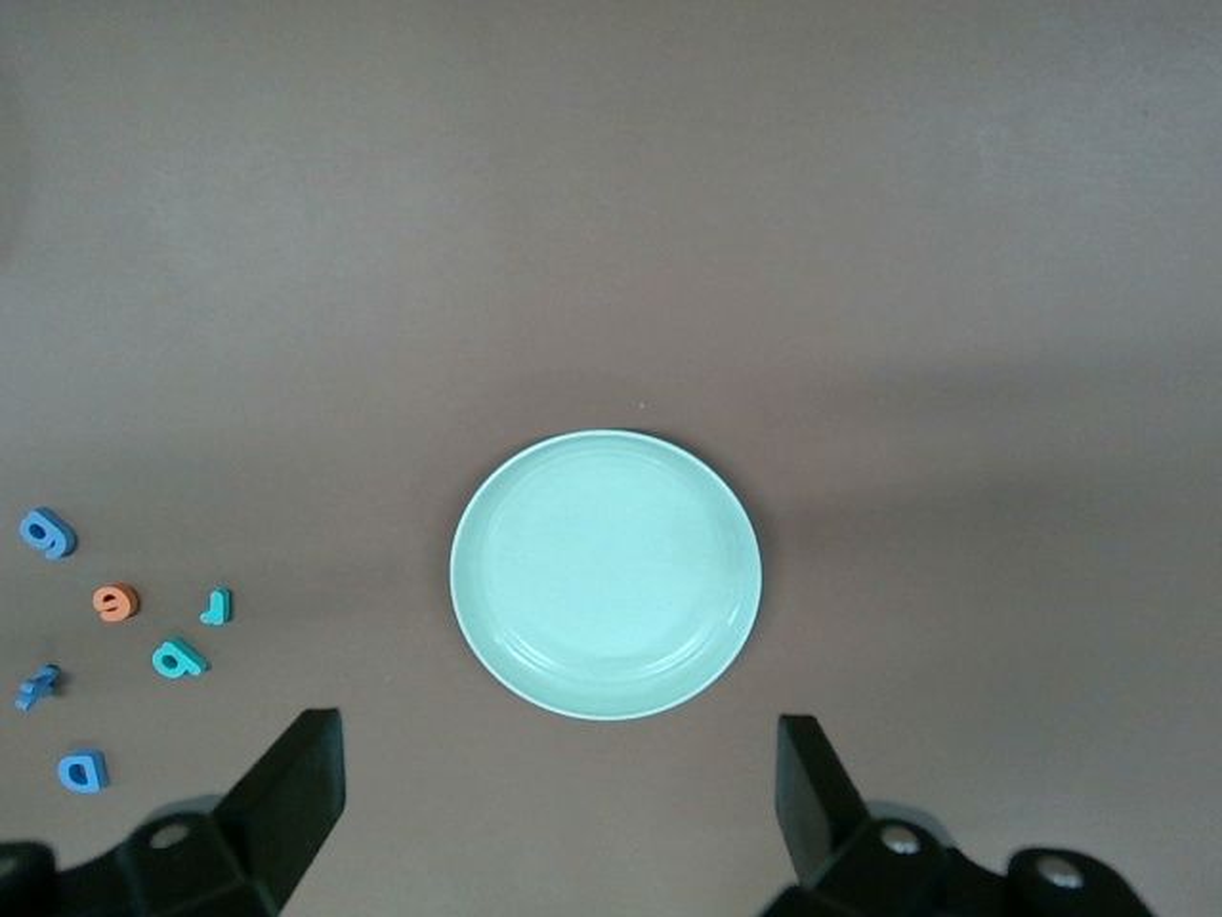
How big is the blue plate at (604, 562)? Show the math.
Actual span ≈ 20.2 cm
Opposite edges: (451, 575), (760, 575)
Span in the image = 760 - 451 = 309 px
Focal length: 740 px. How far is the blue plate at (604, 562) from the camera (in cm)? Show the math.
Distance from the camera = focal length * actual span / span in the image = 740 * 20.2 / 309 = 48.4 cm
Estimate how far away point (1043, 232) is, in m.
0.434
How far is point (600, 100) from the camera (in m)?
0.423
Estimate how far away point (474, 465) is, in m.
0.480
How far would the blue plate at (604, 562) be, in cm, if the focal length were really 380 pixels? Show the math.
Distance from the camera = focal length * actual span / span in the image = 380 * 20.2 / 309 = 24.8 cm
